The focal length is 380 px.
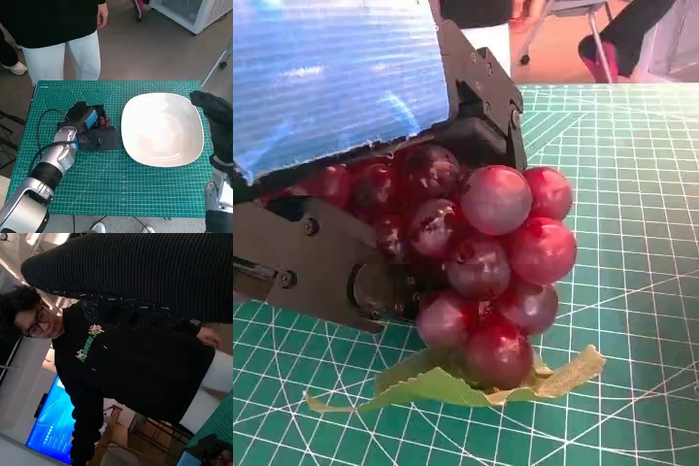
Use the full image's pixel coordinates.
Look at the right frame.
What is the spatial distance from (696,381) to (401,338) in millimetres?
94

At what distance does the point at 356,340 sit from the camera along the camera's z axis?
13.7 centimetres

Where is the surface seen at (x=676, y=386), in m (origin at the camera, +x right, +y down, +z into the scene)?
(0.062, 0.045, 0.113)

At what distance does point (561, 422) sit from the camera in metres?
0.110

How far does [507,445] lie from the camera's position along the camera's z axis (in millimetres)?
108

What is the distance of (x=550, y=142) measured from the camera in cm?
21.3

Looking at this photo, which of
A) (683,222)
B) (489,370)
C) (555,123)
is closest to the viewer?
(489,370)

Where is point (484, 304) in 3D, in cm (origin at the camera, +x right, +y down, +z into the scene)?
(0.5, 2.0, 10.6)

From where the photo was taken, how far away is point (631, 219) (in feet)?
0.534

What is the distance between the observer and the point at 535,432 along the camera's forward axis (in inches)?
4.30

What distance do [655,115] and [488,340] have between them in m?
0.183

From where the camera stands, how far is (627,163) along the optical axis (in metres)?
0.191

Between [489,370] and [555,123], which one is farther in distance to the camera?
[555,123]

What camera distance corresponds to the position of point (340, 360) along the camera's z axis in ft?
0.435

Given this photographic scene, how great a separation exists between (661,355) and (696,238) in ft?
0.184

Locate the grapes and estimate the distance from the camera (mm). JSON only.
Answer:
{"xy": [483, 253], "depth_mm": 100}

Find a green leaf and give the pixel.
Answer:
[453, 383]
